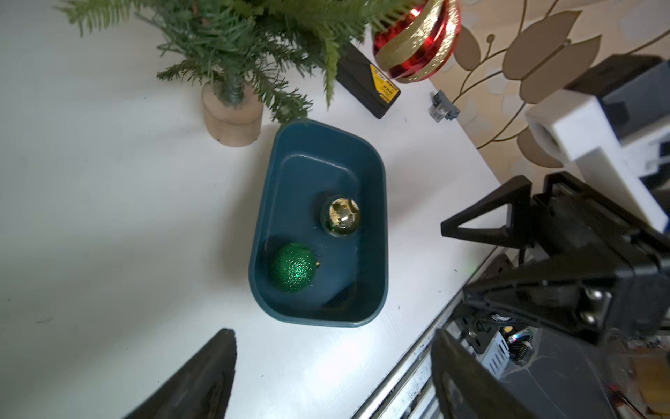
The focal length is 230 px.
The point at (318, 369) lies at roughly 282 mm from the camera.
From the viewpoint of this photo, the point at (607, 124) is 128 mm away.
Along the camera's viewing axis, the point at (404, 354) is 330 mm out.
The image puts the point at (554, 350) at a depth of 430 mm.
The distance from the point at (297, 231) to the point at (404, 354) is 222 mm.
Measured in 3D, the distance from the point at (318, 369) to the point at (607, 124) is 321 mm.
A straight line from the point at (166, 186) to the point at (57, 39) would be 230 mm long.
